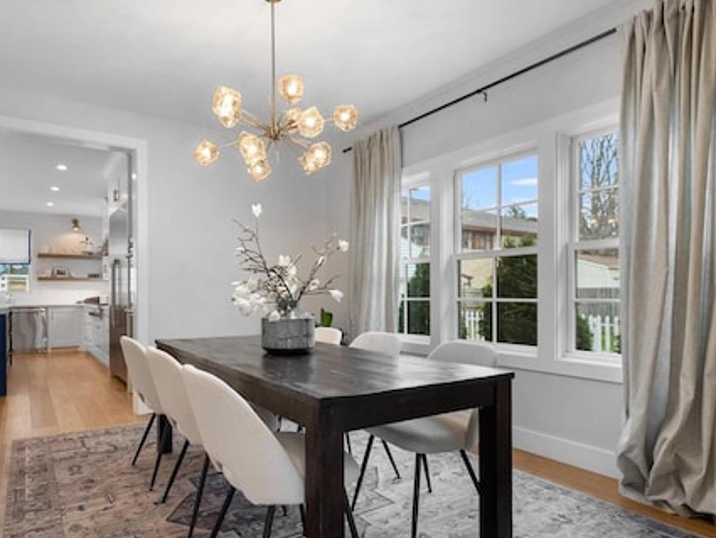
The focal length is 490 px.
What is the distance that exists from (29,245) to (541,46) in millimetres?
9354

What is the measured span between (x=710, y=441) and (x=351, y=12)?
112 inches

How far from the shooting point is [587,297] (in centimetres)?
327

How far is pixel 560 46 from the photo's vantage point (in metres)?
3.33

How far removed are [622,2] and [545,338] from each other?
1.95m

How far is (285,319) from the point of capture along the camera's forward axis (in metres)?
2.35

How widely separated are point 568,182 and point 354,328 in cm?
219

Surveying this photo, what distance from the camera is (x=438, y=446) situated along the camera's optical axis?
2042mm

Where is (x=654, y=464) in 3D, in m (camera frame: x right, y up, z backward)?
(1.43, -0.96, -2.51)

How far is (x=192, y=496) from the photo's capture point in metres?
2.36

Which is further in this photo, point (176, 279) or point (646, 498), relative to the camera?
point (176, 279)

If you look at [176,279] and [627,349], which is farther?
[176,279]

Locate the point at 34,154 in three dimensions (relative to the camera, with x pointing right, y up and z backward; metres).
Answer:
(-3.87, 1.37, -5.56)

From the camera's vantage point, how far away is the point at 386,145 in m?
4.45

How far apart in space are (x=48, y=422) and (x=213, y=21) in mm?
3263

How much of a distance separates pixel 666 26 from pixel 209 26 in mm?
2433

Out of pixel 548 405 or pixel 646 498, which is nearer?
pixel 646 498

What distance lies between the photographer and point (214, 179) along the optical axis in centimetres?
465

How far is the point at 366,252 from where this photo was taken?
4.55 meters

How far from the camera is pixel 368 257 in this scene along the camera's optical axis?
4.52 meters

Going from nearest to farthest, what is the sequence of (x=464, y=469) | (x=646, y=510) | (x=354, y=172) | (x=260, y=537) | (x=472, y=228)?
(x=260, y=537) < (x=646, y=510) < (x=464, y=469) < (x=472, y=228) < (x=354, y=172)

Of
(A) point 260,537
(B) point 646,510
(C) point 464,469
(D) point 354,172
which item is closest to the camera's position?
(A) point 260,537

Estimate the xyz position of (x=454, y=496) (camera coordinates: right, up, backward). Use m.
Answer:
(0.49, -1.18, -2.54)
